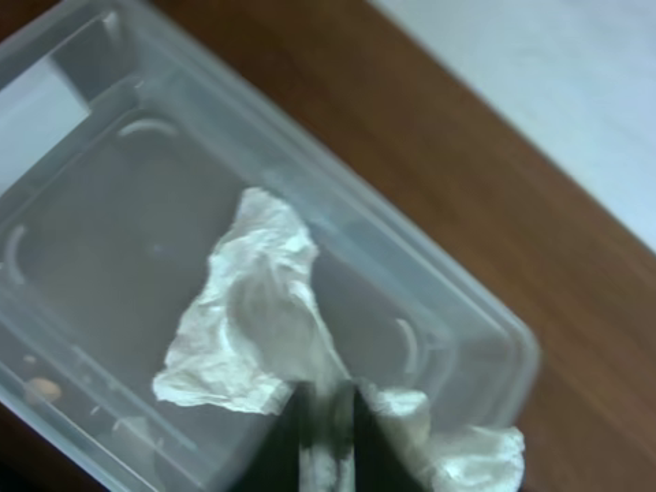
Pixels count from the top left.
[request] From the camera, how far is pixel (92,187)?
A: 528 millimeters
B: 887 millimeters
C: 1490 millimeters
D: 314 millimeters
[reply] D
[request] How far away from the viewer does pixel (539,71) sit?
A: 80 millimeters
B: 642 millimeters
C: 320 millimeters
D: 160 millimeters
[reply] C
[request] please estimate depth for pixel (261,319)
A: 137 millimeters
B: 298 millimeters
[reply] B
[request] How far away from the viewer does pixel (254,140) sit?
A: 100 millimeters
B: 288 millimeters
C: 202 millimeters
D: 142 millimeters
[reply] B
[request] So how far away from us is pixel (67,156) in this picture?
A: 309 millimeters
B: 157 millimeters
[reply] A
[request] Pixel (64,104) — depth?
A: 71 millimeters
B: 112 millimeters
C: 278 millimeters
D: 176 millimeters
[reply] C
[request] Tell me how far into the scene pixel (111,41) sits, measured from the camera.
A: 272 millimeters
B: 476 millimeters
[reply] A
